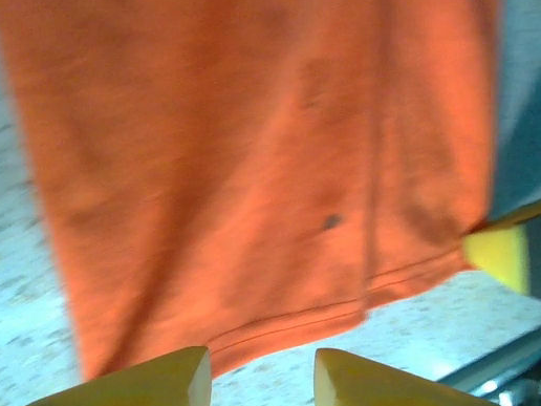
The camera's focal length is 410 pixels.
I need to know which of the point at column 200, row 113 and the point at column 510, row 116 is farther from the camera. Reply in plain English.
The point at column 510, row 116.
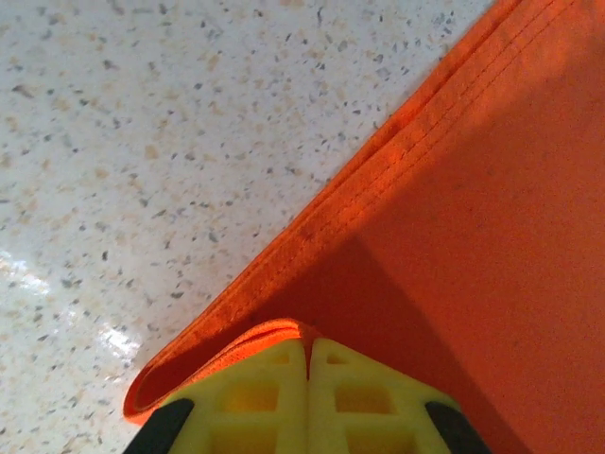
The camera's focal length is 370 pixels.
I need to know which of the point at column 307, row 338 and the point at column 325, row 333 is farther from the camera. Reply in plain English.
The point at column 325, row 333.
